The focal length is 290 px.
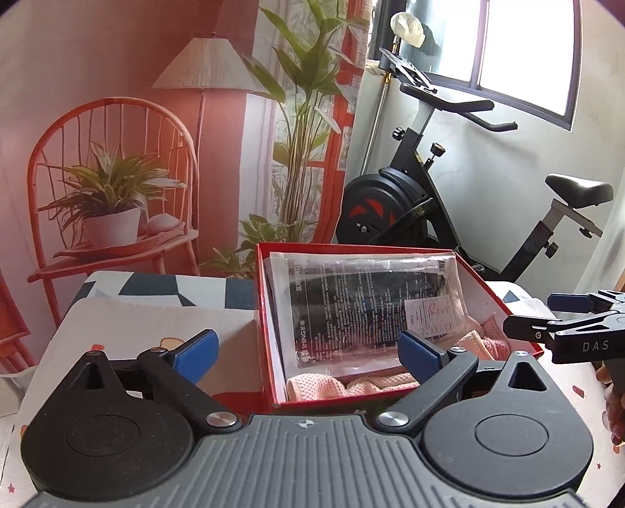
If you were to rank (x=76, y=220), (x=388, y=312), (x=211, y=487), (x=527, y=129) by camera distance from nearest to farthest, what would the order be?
(x=211, y=487)
(x=388, y=312)
(x=76, y=220)
(x=527, y=129)

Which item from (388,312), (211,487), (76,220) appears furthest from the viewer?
(76,220)

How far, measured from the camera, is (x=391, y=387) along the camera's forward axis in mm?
308

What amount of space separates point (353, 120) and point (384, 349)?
0.77 meters

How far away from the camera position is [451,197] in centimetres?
119.2

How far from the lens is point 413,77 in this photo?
869 mm

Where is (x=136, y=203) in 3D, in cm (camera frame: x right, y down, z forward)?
(-38.4, -13.6, 57.1)

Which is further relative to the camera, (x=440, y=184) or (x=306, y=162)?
(x=440, y=184)

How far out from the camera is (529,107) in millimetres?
834

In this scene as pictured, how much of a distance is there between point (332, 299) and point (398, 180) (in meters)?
0.88

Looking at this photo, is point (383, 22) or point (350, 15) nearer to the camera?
point (350, 15)

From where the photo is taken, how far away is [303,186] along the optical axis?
0.85 meters

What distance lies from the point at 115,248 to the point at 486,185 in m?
1.33

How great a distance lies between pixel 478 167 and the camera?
3.429 feet

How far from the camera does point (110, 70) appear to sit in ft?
1.24

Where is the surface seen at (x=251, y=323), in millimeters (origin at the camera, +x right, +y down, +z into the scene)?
(-82, 89, 427)

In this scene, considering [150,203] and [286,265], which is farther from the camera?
[150,203]

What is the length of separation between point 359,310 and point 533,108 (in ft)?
4.17

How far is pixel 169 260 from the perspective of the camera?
701 millimetres

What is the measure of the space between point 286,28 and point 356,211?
84.3cm

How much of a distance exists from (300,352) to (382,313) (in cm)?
10.7

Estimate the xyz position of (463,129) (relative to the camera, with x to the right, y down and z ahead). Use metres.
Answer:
(0.687, -0.586, 1.044)

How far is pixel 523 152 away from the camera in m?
0.86
